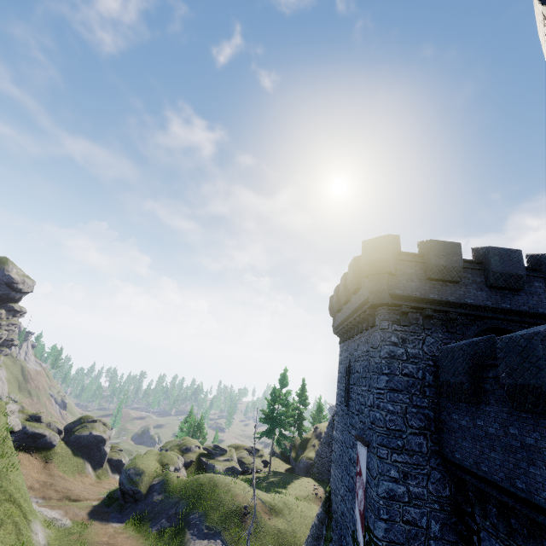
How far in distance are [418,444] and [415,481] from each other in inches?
49.2

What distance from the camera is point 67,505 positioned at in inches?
891

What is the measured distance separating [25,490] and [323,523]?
1873 centimetres

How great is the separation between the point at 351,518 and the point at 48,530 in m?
20.1

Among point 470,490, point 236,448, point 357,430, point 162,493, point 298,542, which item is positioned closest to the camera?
point 470,490

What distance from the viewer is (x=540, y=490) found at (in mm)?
6312

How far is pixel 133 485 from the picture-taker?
23422mm

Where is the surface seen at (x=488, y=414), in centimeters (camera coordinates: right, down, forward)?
(645, 423, 818)

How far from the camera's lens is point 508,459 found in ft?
23.8

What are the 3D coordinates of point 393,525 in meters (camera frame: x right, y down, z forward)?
(4.27, 8.92, 9.66)

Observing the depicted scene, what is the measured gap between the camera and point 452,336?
38.8ft

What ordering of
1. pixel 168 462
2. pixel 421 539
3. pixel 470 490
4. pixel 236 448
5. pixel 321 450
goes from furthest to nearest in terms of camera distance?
pixel 236 448 → pixel 321 450 → pixel 168 462 → pixel 421 539 → pixel 470 490

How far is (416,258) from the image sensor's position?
495 inches

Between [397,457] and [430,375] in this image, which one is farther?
[430,375]

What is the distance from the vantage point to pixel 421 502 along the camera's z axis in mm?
9867

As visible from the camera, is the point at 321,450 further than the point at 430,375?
Yes

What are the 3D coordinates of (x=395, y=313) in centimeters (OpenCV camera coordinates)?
(549, 182, 1225)

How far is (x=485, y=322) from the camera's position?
1191 centimetres

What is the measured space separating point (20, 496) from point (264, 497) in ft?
52.6

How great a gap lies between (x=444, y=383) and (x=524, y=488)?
3.37 meters

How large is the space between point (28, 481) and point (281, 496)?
79.4 ft

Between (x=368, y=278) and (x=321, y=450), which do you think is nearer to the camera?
(x=368, y=278)

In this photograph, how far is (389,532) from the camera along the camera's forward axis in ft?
31.5
